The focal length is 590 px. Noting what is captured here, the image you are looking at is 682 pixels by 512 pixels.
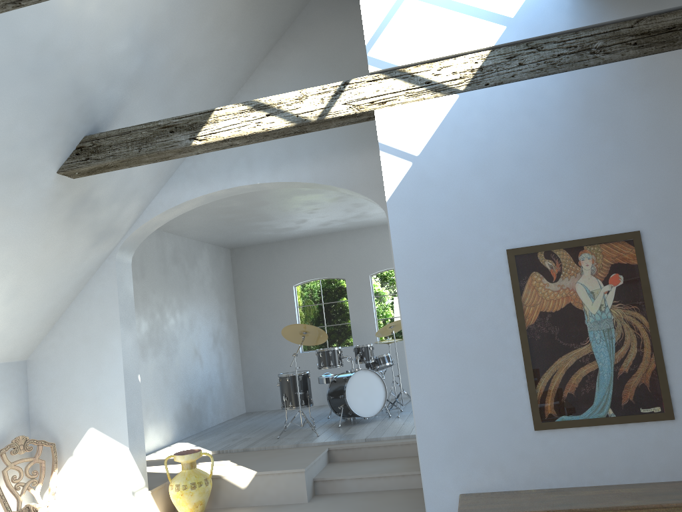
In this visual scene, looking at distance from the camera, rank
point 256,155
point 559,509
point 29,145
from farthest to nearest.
point 256,155 → point 29,145 → point 559,509

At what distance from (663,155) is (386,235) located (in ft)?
22.7

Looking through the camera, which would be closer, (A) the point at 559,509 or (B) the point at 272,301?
(A) the point at 559,509

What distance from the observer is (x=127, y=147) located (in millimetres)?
4163

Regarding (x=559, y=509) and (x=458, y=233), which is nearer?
(x=559, y=509)

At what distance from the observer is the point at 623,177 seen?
3.39m

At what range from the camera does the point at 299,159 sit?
17.1 feet

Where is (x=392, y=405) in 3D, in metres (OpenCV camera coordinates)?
(0.72, 2.09, 8.27)

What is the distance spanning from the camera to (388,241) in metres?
10.2

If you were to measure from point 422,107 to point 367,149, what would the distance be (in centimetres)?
140

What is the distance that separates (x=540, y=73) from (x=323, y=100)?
1359mm

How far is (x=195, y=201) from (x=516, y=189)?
3.09 meters

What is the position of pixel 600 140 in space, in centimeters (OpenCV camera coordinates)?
(151, -67, 344)

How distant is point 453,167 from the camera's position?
142 inches

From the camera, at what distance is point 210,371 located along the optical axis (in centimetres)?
933

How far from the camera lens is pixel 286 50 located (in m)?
5.33

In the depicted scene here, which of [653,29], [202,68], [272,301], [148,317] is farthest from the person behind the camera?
[272,301]

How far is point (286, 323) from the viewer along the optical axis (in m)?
10.5

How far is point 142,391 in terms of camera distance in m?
7.44

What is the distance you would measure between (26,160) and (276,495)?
12.2 ft

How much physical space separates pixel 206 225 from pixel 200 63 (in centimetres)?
395

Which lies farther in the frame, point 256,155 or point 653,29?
point 256,155

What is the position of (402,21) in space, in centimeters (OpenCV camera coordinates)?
(39, -150, 378)
